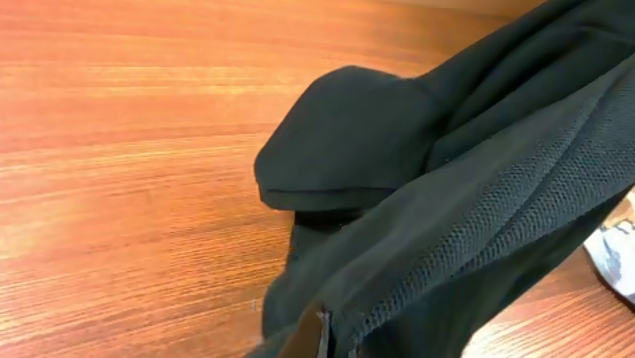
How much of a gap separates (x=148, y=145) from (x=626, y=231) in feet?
2.00

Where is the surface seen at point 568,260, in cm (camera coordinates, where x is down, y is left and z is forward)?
(10.8, -33.1, 55.4)

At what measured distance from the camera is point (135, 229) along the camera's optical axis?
0.38 metres

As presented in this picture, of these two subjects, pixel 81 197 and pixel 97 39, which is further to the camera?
pixel 97 39

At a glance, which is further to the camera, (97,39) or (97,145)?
(97,39)

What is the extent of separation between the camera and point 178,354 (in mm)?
343

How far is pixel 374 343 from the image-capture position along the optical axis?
0.07 meters

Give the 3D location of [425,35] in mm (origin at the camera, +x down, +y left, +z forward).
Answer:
(-232, -175, 688)

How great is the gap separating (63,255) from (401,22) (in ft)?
1.84

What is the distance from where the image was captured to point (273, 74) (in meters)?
0.52

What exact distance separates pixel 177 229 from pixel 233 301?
79 mm

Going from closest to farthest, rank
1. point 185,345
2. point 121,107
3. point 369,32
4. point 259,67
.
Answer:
point 185,345 < point 121,107 < point 259,67 < point 369,32

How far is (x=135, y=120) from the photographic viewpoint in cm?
42.7

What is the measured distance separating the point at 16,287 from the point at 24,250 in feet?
0.09

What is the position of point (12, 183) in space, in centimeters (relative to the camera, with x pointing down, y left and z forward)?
(0.3, 24.3, 35.9)

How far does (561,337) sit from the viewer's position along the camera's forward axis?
0.49 metres

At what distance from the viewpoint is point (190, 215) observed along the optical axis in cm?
40.0

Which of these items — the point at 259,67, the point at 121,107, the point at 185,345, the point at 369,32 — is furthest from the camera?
the point at 369,32

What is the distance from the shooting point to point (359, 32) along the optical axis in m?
0.62

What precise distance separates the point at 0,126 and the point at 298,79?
29.9cm

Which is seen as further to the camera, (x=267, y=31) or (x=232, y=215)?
(x=267, y=31)

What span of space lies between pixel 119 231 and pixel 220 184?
0.10m

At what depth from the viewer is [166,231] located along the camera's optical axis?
1.265ft
